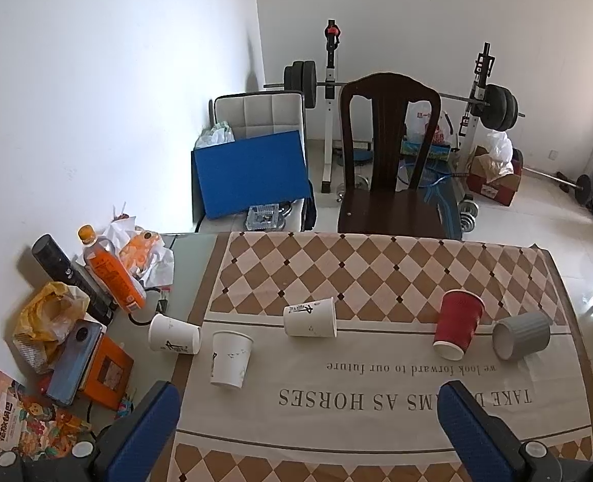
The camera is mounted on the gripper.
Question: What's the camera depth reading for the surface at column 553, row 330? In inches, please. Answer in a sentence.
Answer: I'd say 20.0 inches.

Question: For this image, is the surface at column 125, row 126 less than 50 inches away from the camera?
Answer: yep

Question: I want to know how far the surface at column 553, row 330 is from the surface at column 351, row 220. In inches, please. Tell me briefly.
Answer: ~34.1 inches

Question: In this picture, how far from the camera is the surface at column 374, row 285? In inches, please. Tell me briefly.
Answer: About 24.8 inches from the camera.

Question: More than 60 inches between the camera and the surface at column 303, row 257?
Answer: nope

